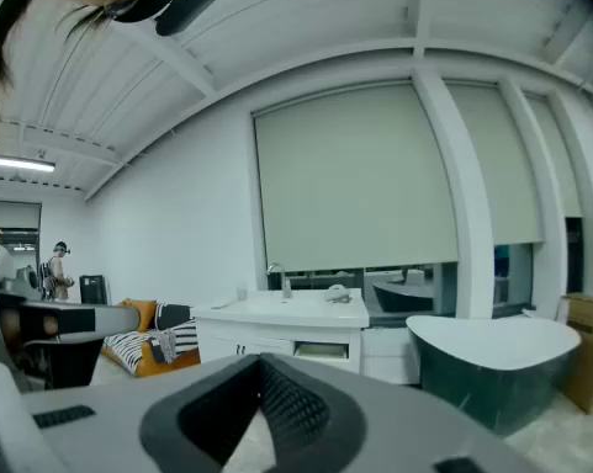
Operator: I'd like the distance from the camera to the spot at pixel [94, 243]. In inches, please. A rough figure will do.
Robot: Somewhere near 90 inches.
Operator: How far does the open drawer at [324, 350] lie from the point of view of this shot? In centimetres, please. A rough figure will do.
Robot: 87 centimetres, roughly.
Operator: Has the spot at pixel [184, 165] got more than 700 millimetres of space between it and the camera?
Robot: Yes
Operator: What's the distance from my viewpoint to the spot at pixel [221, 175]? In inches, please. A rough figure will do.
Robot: Roughly 62 inches.
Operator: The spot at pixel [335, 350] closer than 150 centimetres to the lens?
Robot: Yes
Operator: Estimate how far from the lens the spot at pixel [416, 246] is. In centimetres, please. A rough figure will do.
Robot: The spot at pixel [416, 246] sits about 133 centimetres away.
